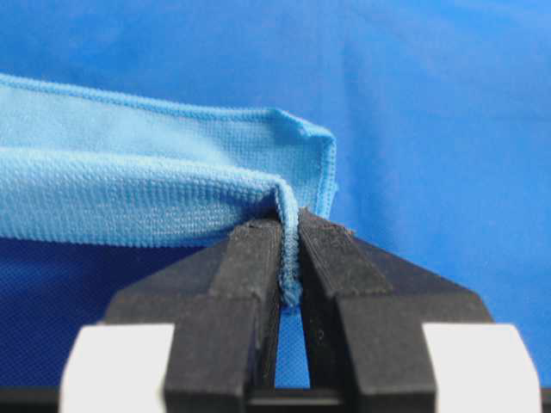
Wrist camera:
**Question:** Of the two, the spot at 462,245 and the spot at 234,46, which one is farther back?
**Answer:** the spot at 234,46

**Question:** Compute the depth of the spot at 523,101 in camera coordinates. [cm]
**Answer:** 28.3 cm

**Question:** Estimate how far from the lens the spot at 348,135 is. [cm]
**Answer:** 25.2 cm

